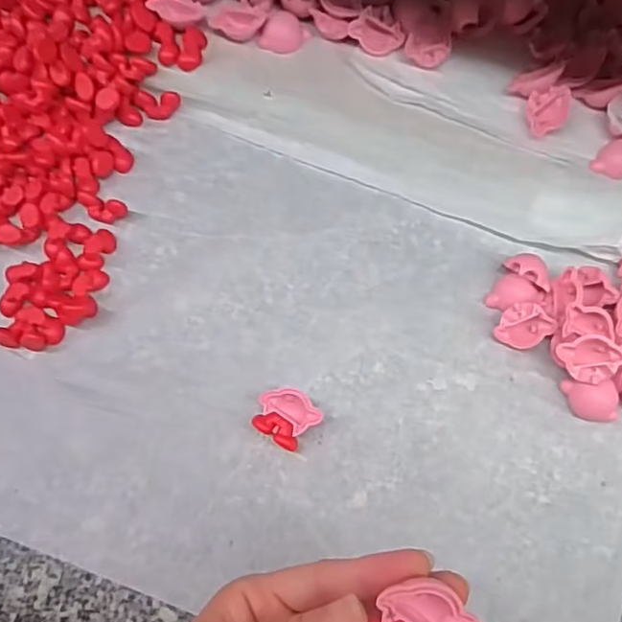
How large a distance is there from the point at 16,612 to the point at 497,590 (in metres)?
0.275

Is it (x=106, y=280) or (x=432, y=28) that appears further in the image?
(x=432, y=28)

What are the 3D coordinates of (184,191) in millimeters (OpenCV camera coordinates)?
(-85, -78, 439)

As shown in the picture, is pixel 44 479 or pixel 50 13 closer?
pixel 44 479

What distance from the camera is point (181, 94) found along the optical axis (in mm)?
457

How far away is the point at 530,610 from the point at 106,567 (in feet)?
0.812

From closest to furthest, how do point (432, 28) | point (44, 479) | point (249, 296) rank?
1. point (44, 479)
2. point (249, 296)
3. point (432, 28)

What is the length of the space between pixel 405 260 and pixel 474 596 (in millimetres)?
219

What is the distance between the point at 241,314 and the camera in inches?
15.75

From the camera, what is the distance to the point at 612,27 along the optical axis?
43.6 cm

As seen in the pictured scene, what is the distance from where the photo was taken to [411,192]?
425 millimetres

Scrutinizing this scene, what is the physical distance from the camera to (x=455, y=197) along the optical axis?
419 mm

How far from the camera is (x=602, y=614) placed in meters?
0.315

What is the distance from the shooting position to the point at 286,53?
463mm

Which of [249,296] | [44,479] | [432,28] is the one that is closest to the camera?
[44,479]

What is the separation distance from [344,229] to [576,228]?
0.508 ft

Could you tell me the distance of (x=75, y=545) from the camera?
0.341 meters

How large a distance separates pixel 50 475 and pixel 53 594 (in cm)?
6.8

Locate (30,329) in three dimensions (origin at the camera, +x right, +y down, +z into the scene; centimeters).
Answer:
(-17.2, 1.5, 38.9)

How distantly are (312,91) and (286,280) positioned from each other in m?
0.135

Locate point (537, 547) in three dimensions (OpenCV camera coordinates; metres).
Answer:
(0.135, 0.142, 0.333)

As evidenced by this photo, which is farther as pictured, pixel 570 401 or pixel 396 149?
pixel 396 149

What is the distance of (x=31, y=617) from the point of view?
1.069ft
